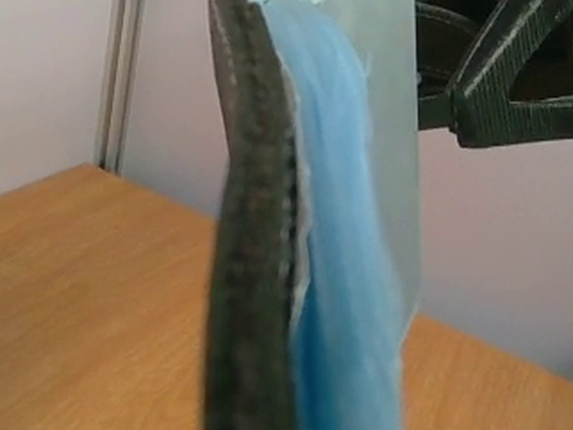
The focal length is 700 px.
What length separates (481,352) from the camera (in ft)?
2.472

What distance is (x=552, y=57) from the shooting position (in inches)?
7.79

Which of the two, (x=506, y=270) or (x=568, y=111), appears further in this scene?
(x=506, y=270)

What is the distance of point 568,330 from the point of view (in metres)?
0.779

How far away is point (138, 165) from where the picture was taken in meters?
0.967

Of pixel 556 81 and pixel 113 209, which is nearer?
pixel 556 81

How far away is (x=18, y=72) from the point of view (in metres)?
0.780

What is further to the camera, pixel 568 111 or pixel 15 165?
pixel 15 165

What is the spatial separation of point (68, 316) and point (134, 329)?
2.44 inches

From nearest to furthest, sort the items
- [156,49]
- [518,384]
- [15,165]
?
[518,384] → [15,165] → [156,49]

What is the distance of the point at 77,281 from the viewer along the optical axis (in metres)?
0.714

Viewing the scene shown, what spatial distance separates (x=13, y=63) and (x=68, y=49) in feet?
0.274

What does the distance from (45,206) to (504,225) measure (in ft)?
1.732

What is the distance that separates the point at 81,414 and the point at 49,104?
424 millimetres

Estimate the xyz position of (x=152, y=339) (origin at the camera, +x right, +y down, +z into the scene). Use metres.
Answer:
(-0.124, 0.116, 0.658)

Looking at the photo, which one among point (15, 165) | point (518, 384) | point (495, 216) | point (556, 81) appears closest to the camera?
point (556, 81)

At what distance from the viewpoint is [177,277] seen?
755 mm

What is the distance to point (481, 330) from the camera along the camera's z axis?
0.822 metres

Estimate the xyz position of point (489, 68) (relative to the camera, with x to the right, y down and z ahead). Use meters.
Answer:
(0.046, -0.033, 0.155)

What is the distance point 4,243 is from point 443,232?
48.1 cm

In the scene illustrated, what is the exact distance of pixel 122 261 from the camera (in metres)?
0.761

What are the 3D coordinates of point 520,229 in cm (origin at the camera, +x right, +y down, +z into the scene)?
(25.8, 1.6, 76.3)

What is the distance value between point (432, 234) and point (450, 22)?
62.0cm
